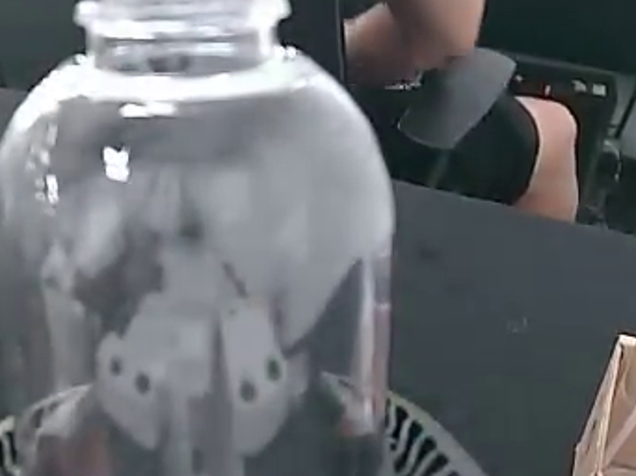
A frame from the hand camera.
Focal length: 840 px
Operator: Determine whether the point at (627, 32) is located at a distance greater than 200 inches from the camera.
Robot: no
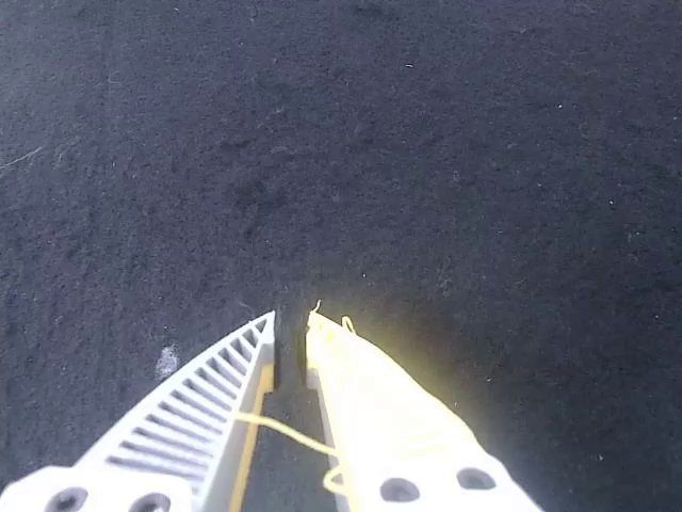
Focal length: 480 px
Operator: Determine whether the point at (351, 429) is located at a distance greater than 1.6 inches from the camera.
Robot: yes
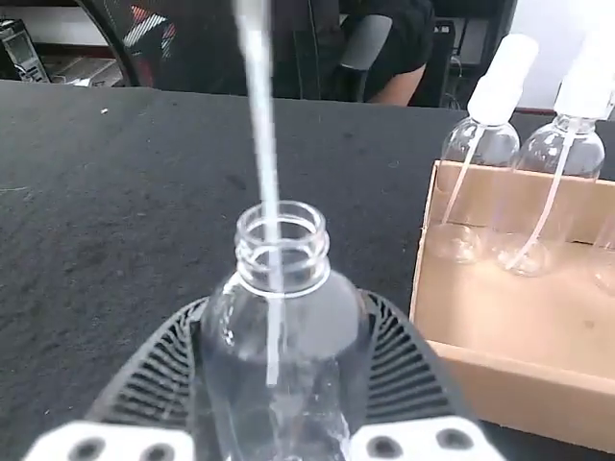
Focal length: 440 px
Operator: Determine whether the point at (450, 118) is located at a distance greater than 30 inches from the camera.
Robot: no
